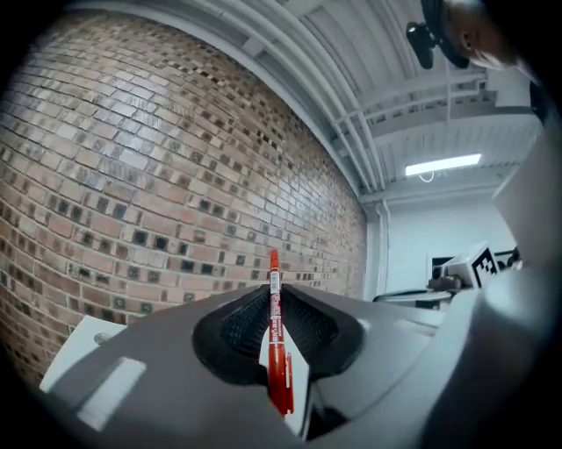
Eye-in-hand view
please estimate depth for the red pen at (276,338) Roughly 0.079 m.
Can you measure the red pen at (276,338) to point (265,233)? Roughly 0.621 m.
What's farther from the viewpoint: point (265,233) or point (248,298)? Point (265,233).
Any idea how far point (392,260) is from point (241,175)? Roughly 3.102 m.
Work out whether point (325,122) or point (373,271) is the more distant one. Point (373,271).
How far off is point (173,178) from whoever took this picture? Roughly 0.412 m.
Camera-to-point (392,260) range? Roughly 2.130 m.
